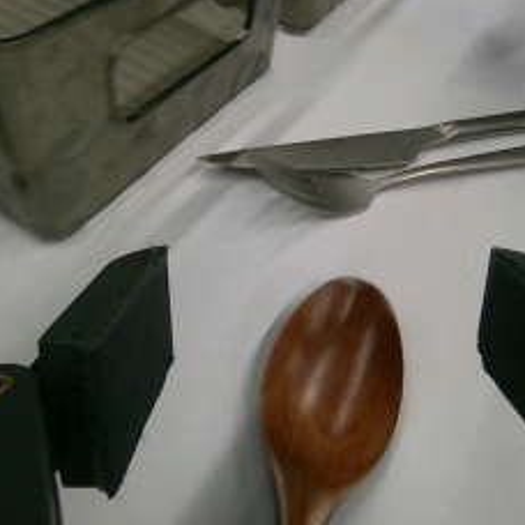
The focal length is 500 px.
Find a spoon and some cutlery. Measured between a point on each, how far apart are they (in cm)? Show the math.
Spoon: at (332, 374), depth: about 14.7 cm
Cutlery: at (385, 150), depth: about 22.6 cm
Gap in the image plane: about 8.7 cm
Depth gap = 22.6 - 14.7 = 7.9 cm
Distance = sqrt(gap in the image plane^2 + depth gap^2) = sqrt(8.7^2 + 7.9^2) = 11.8 cm
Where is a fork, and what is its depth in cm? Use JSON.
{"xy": [339, 194], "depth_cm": 20.6}
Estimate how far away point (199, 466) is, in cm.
13.9
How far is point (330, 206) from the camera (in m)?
0.201
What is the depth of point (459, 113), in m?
0.259
